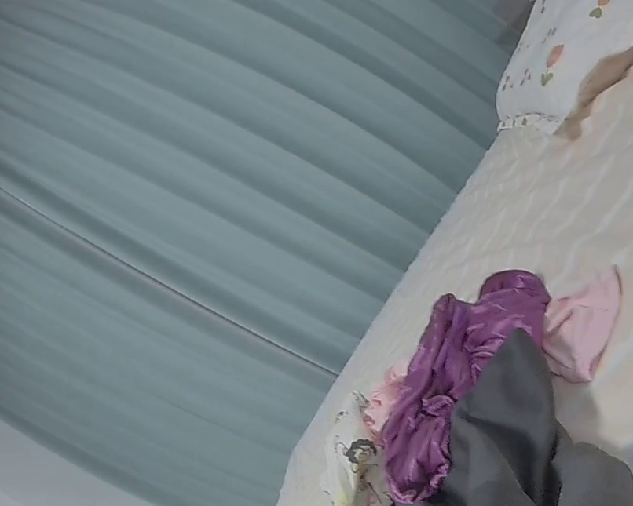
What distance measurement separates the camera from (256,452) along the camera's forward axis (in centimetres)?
217.8

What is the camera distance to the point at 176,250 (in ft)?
6.223

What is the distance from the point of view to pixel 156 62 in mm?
1684

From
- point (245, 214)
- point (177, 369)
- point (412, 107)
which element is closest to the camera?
point (412, 107)

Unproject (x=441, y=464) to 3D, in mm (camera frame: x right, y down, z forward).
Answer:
(96, 173, 292)

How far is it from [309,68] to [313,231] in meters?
0.628

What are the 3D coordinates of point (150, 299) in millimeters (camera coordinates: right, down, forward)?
(-796, 185, 2000)

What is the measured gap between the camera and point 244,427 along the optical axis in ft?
6.994

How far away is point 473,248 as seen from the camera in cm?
72.2

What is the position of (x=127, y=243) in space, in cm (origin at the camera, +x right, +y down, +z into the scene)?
(-86.5, -7.3, 193.7)

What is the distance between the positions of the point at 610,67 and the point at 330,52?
3.911 ft

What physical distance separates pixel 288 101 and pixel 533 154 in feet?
3.690

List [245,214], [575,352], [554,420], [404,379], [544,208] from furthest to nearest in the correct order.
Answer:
[245,214] > [544,208] > [404,379] > [575,352] > [554,420]

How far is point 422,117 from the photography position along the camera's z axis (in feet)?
5.049

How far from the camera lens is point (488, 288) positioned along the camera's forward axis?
421 millimetres

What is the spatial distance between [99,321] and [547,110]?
2177 mm

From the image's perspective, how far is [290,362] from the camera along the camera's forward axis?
1.948 metres

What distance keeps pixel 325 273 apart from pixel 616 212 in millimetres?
1483

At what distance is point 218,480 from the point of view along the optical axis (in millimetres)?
2313

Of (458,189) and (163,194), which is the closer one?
(458,189)

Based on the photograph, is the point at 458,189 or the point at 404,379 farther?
the point at 458,189

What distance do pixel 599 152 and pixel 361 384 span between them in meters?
0.801

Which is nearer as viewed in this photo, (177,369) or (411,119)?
(411,119)
